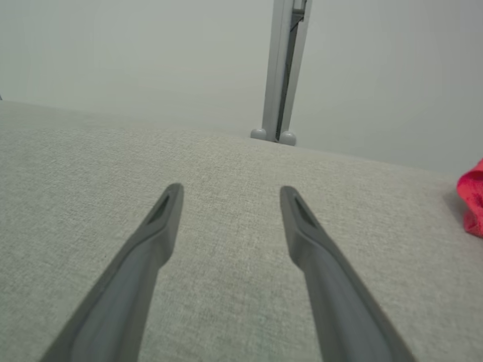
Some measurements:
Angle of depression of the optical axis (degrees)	37
